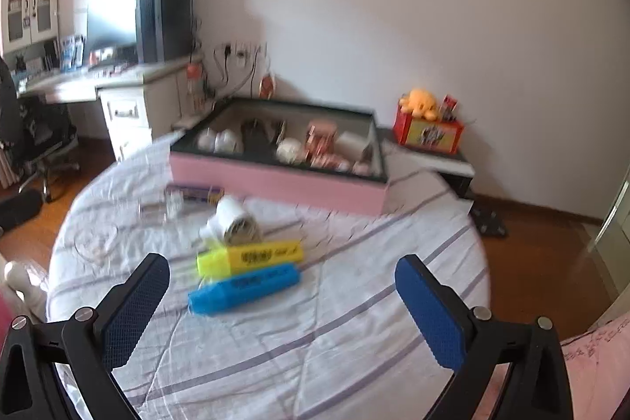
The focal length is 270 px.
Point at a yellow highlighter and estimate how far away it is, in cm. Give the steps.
Pixel: (230, 260)
Edge pixels: (197, 268), (300, 245)
Size in the image = sqrt((300 - 197)^2 + (268 - 245)^2) = 106 px
Real size ≈ 10.2 cm
Distance = focal length * real size / size in the image = 270 * 10.2 / 106 = 26.0 cm
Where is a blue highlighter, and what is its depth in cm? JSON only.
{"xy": [220, 296], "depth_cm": 20.8}
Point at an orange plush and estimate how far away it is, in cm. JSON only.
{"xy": [418, 102], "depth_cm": 110.8}
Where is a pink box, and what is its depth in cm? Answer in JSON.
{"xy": [245, 175], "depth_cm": 32.9}
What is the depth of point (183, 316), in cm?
20.0
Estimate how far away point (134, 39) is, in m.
1.251
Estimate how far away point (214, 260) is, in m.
0.240
